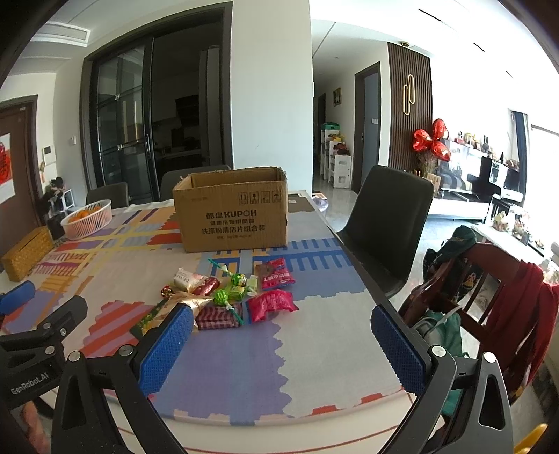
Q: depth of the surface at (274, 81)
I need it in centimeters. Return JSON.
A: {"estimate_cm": 123.2}
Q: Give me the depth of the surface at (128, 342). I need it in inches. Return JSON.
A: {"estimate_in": 9.2}
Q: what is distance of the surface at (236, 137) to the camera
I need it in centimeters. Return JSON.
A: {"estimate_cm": 141.2}
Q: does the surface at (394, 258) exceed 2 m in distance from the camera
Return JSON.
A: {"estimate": false}
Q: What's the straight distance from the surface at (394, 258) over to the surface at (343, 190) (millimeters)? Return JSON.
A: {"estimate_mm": 3141}
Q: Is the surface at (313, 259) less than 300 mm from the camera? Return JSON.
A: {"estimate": false}
